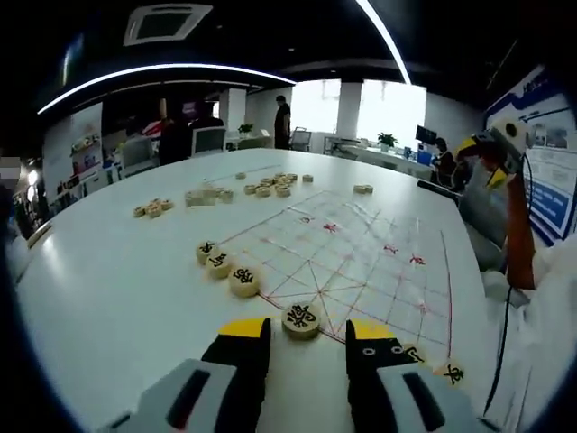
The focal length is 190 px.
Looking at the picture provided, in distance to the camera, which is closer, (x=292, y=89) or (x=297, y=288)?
(x=297, y=288)

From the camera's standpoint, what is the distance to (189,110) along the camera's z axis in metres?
2.149

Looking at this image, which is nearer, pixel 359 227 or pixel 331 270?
pixel 331 270

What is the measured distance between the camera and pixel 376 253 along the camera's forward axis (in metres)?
0.209

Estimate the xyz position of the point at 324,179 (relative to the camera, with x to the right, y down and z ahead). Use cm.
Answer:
(5.9, -14.4, 48.5)

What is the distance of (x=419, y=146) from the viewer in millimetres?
3456

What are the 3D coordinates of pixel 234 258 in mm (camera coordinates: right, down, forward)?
(-68, 25, 185)

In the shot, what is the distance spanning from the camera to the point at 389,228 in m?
0.265

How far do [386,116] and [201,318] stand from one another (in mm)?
5070

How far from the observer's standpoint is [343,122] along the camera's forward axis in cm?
435.2

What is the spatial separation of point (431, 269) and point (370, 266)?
8.1cm

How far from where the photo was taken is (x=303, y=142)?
418.8cm

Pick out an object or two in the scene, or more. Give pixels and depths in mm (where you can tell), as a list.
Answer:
- tabletop (118, 289)
- chessboard (361, 256): 202 mm

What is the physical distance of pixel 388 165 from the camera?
10.537ft

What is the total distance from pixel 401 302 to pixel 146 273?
25.0 cm

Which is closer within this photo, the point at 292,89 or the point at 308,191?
the point at 308,191

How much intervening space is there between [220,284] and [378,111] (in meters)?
5.095

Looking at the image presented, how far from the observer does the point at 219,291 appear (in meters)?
0.145
